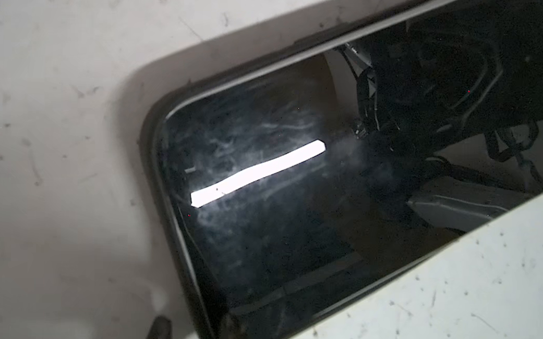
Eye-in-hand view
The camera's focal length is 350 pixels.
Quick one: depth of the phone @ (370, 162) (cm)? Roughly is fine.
about 11 cm
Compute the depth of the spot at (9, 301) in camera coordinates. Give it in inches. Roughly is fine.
about 3 in
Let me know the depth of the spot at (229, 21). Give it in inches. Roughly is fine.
about 4 in
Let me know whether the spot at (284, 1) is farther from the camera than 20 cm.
no
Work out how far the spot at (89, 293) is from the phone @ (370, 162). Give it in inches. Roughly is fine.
about 3 in
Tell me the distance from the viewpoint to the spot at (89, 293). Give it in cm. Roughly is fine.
about 9 cm
